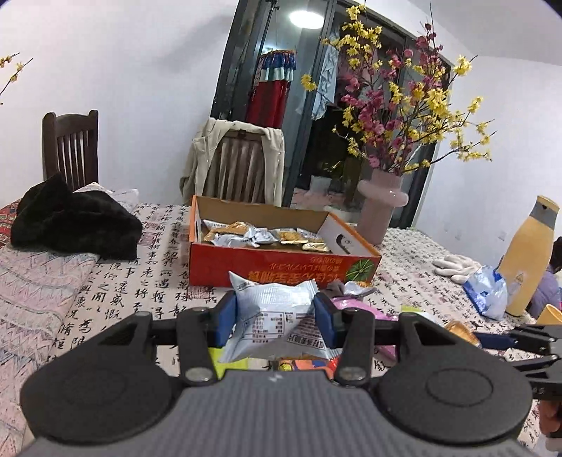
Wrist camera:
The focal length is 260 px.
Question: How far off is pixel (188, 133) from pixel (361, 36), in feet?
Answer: 4.8

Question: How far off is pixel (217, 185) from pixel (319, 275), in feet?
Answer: 3.6

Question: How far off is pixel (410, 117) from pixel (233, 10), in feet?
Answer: 5.7

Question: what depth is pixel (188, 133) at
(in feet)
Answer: 5.6

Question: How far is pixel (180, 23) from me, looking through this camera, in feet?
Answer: 4.3

